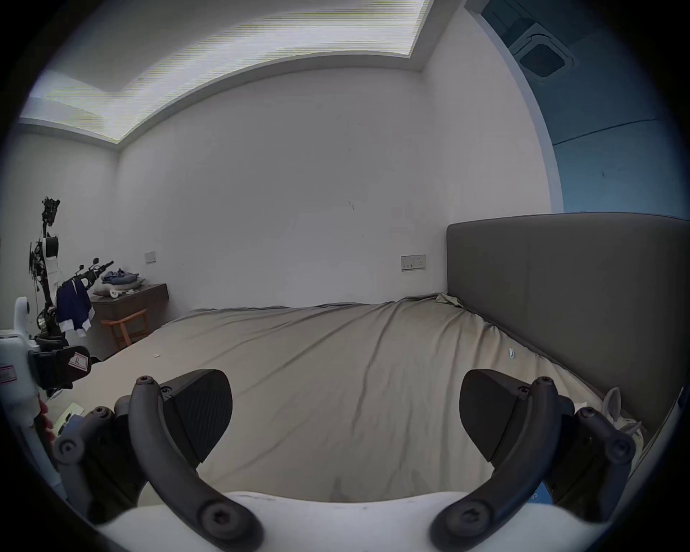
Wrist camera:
camera-to-pixel (x=464, y=296) distance ... 108.2 centimetres
camera range to pixel (x=234, y=153) ... 117.4 centimetres
straight-line distance pixel (x=234, y=153) to pixel (x=376, y=272) ... 134.0 centimetres
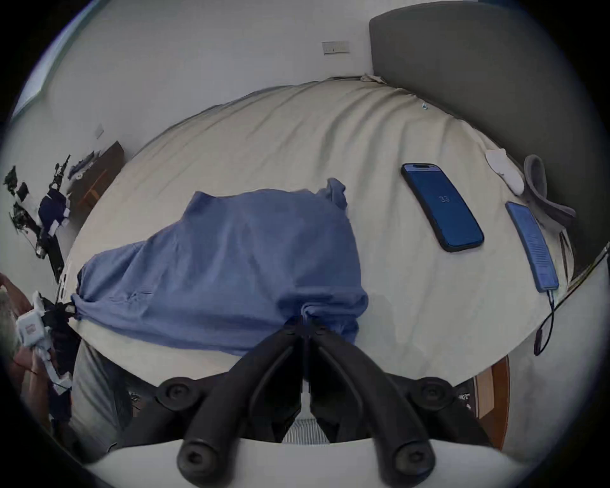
camera-to-pixel (x=167, y=352) distance ... 14.7 centimetres
camera range to pixel (x=247, y=164) ... 31.0 centimetres
straight-line distance pixel (x=247, y=164) to pixel (x=231, y=325) ... 28.4 centimetres
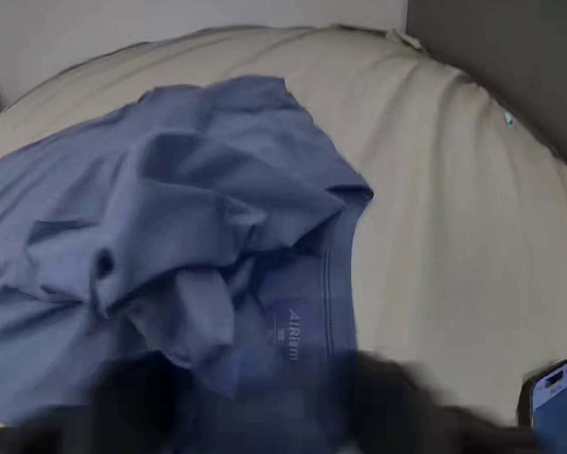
camera-to-pixel (x=262, y=436) distance ... 8.0 centimetres
camera range to pixel (x=79, y=114) ... 30.9 centimetres
straight-line distance pixel (x=262, y=436) to pixel (x=198, y=314) ... 6.1 centimetres
